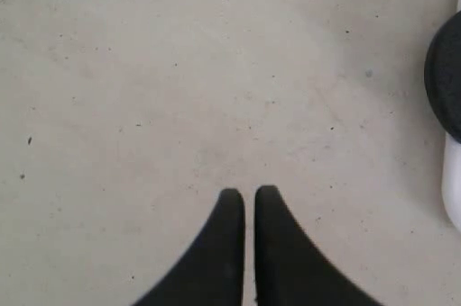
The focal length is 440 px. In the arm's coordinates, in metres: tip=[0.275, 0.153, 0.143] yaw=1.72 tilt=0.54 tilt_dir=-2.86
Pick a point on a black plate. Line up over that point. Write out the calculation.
Black plate: at (456, 84)
Spot straight below the gripper: (262, 197)
Offset right in the image ≈ 0.107 m
Offset up in the image ≈ 0.065 m
Image right, in the arm's axes = (cos(yaw), sin(yaw)) = (cos(1.72), sin(1.72)) = (-0.149, 0.989)
Image up, in the arm's axes = (-sin(yaw), cos(yaw)) = (-0.989, -0.149)
Move = offset right × image right + offset up × image up = 0.107 × (-0.149, 0.989) + 0.065 × (-0.989, -0.149) = (-0.080, 0.096) m
Goal = tip + move = (0.275, 0.153) + (-0.080, 0.096) = (0.195, 0.249) m
Distance to move = √((-0.080)² + 0.096²) = 0.125 m
Lined up before the move (within 0.02 m)? 0.125 ≥ 0.02, so no
